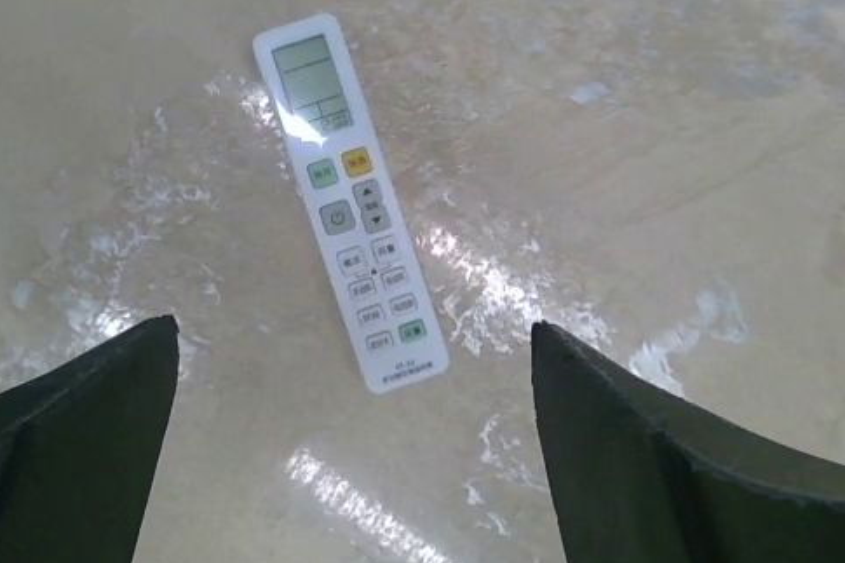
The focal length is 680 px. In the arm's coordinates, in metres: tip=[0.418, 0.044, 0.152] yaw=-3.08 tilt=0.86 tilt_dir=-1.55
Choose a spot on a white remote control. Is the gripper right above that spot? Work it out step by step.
White remote control: pixel (305, 65)
Going straight down, the gripper lands at: (350, 294)
Gap right in the image: about -0.018 m
Gap up in the image: about 0.089 m
Image right, in the arm's axes = (cos(yaw), sin(yaw)) = (cos(-3.08), sin(-3.08)) = (-0.998, -0.062)
Image up, in the arm's axes = (-sin(yaw), cos(yaw)) = (0.062, -0.998)
Move = gap right * image right + gap up * image up = -0.018 * (-0.998, -0.062) + 0.089 * (0.062, -0.998) = (0.023, -0.088) m
Goal = tip + move = (0.418, 0.044) + (0.023, -0.088) = (0.441, -0.044) m
Length of the move = sqrt(0.023^2 + (-0.088)^2) = 0.091 m
Lined up (within 0.02 m)? 0.091 >= 0.02, so no
